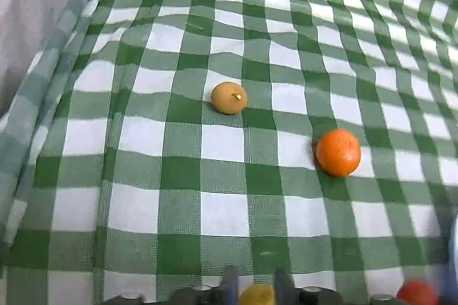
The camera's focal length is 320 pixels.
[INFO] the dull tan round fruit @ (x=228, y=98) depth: 240 millimetres.
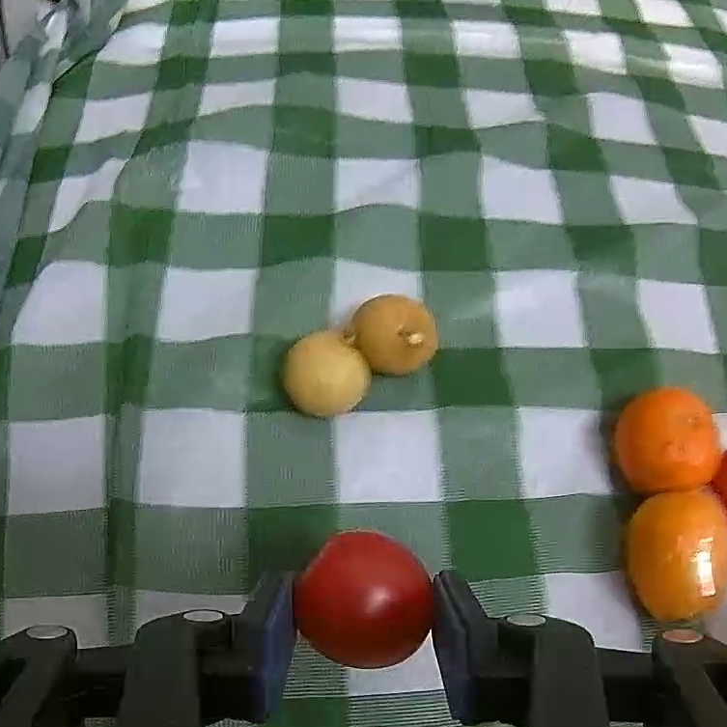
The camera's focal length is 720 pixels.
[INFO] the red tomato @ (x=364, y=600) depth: 139 millimetres.
